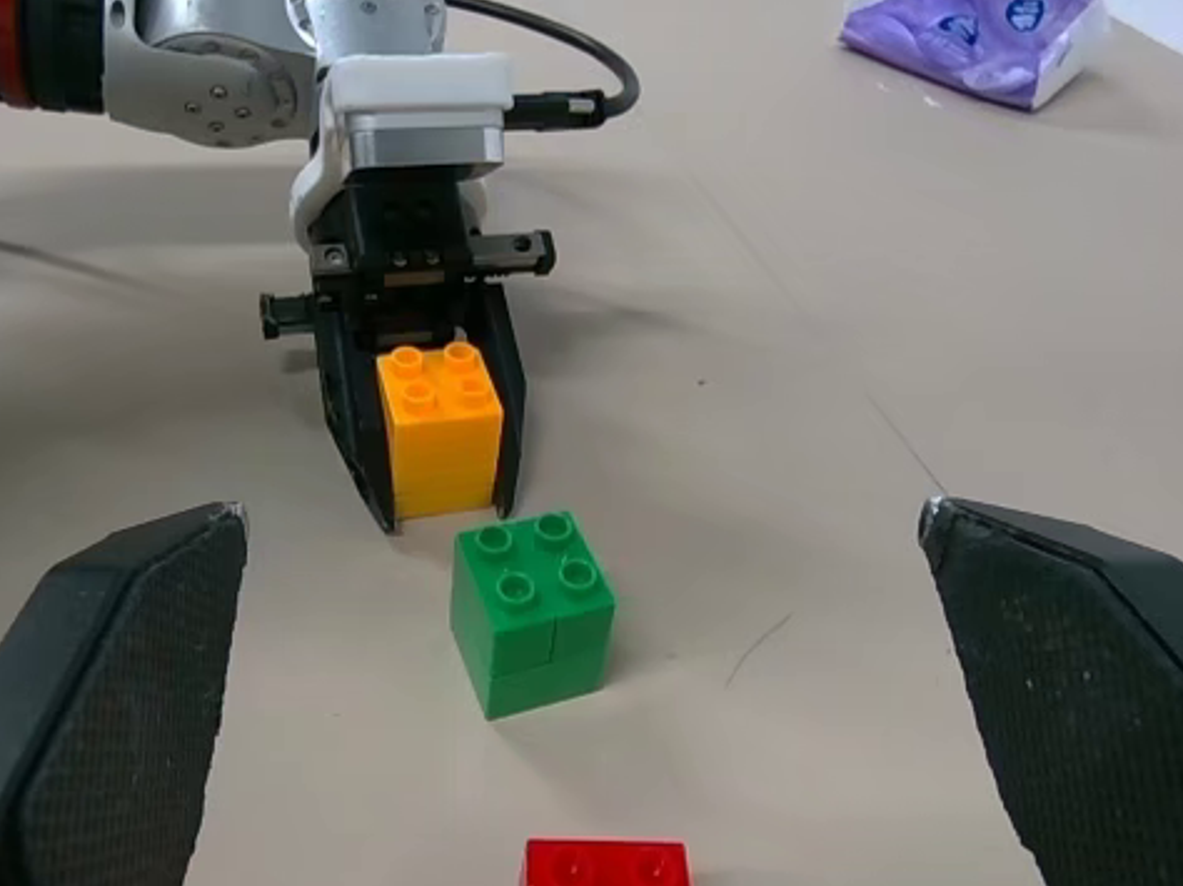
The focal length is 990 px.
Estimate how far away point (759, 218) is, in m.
0.420
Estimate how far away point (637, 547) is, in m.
0.276
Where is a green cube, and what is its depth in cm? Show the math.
Pixel: (535, 600)
Opposite edges: (508, 522), (557, 700)
Apparent size = √((557 - 508)² + (700 - 522)²) = 185 px
Physical size ≈ 4.5 cm
Distance = focal length · physical size / apparent size = 990 · 4.5 / 185 = 24.1 cm
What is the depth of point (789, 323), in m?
0.363
